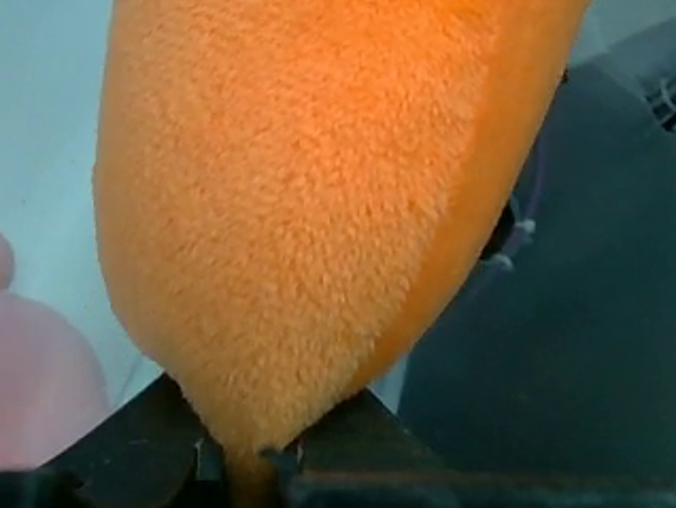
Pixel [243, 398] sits 3.5 inches from the camera.
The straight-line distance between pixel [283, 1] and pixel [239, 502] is 2.1 inches.
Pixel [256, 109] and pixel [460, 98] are 0.9 inches apart.
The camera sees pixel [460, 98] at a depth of 3.6 inches.
